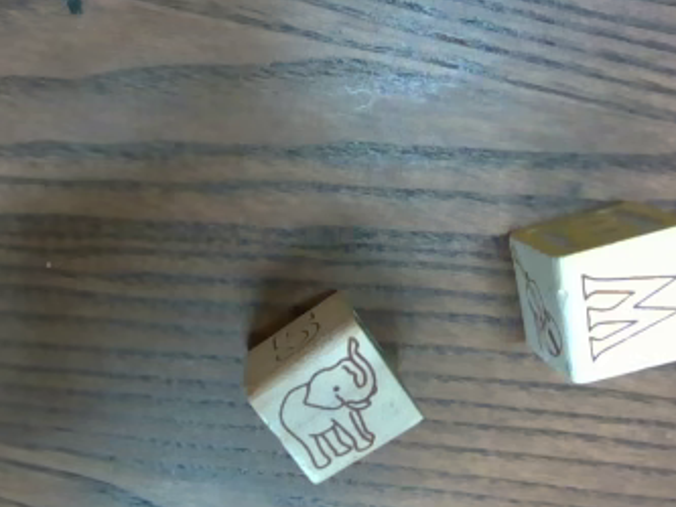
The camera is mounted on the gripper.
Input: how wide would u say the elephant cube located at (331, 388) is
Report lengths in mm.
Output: 30 mm
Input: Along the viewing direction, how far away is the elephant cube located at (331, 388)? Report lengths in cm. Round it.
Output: 15 cm
